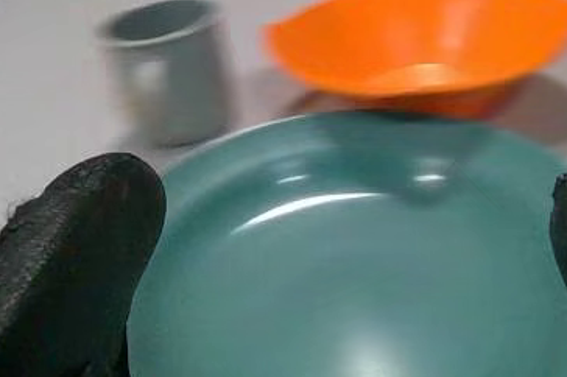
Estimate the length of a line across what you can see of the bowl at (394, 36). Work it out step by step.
Actual span ~ 18.1 cm
Endpoints: (277, 23), (557, 56)
Span in pixels = sqrt((557 - 277)**2 + (56 - 23)**2) = 282 px
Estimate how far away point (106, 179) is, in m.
0.08
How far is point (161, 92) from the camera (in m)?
0.40
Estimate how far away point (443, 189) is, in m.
0.32
